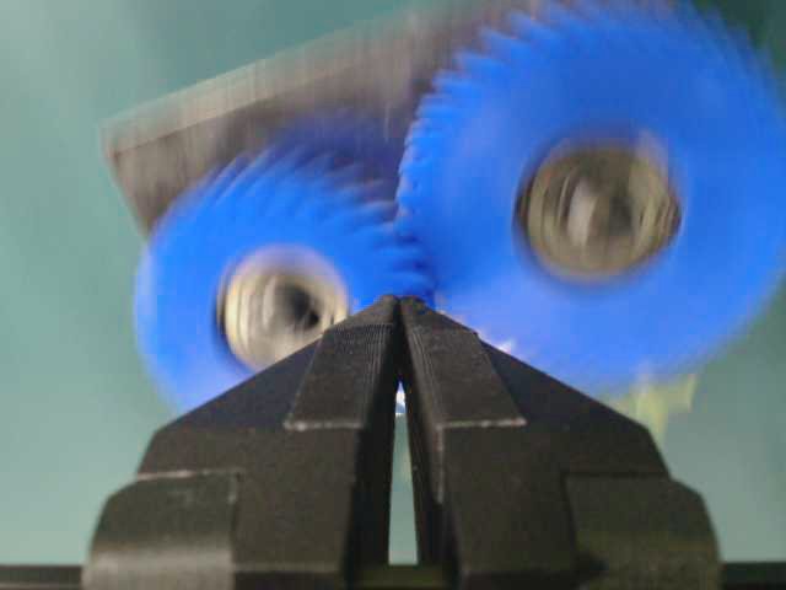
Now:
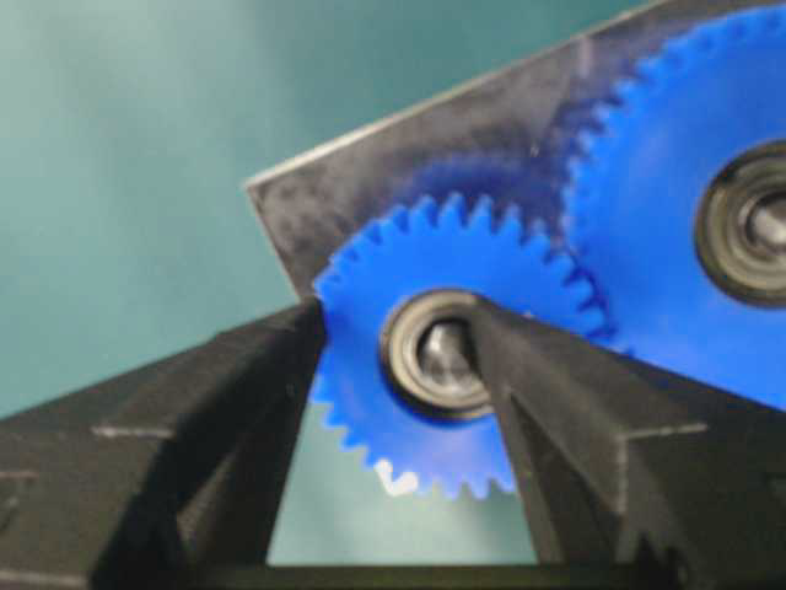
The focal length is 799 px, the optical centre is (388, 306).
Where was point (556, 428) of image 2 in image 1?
on the gripper
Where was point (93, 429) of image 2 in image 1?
on the gripper
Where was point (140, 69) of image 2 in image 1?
out of view
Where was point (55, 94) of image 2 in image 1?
out of view
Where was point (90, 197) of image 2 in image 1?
out of view
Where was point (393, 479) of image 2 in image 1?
hidden
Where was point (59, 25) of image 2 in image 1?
out of view
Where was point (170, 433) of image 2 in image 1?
on the gripper
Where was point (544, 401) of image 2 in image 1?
on the gripper
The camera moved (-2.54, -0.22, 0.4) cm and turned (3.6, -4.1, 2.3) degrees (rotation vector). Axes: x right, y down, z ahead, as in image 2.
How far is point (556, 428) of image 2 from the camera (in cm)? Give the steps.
In image 1: it moves with the camera, so can't triangulate
Depth ~ 11.3 cm
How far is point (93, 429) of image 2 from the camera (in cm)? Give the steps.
In image 1: it moves with the camera, so can't triangulate
Depth ~ 8.9 cm
